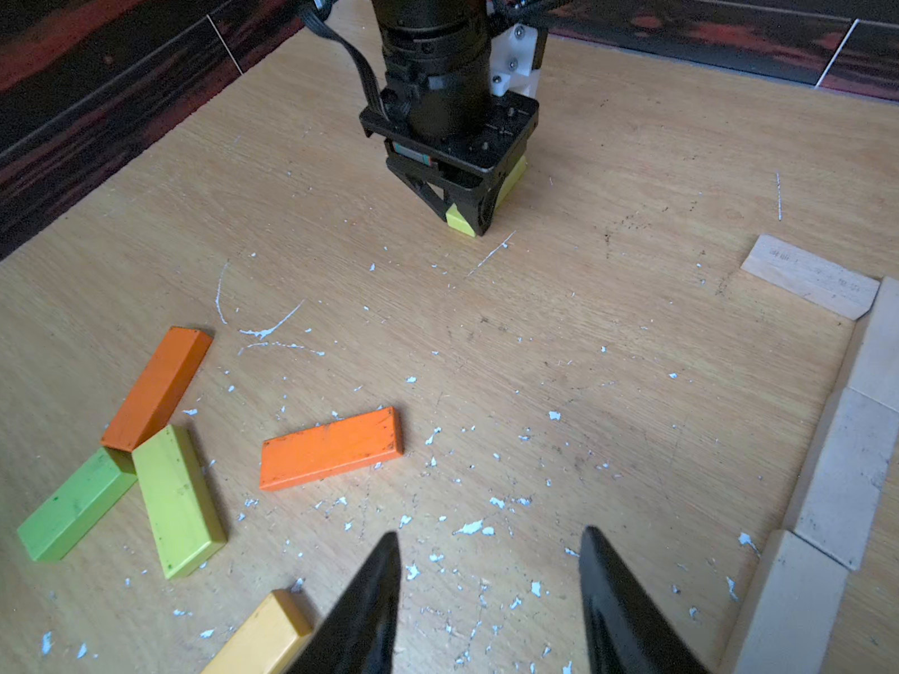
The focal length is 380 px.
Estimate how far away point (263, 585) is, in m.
0.22
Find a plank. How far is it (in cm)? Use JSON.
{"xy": [817, 279], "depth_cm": 25.6}
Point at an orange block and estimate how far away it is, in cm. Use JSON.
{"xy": [143, 415], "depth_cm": 26.6}
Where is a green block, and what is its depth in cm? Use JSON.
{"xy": [101, 481], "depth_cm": 24.8}
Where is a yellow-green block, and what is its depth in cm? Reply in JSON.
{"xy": [188, 532], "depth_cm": 22.7}
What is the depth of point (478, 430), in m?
0.25
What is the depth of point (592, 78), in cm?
40.9
